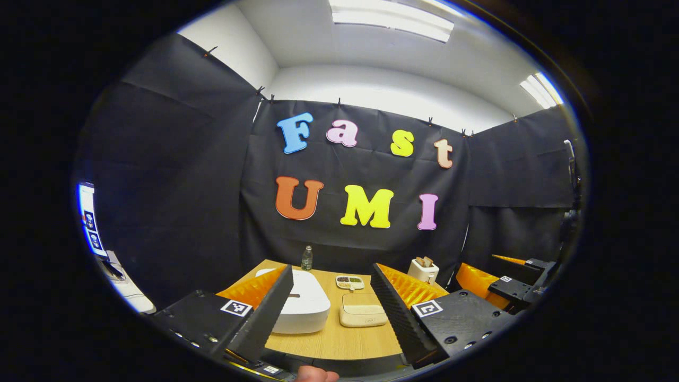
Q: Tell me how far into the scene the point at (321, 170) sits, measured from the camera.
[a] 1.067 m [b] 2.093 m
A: a
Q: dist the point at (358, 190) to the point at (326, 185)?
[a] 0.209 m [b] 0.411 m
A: a
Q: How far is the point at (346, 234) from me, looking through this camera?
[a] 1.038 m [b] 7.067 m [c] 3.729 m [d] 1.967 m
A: a
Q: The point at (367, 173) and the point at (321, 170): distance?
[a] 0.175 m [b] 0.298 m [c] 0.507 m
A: b
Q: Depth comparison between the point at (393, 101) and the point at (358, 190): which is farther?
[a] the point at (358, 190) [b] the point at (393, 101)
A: b
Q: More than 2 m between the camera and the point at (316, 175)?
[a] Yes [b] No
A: b
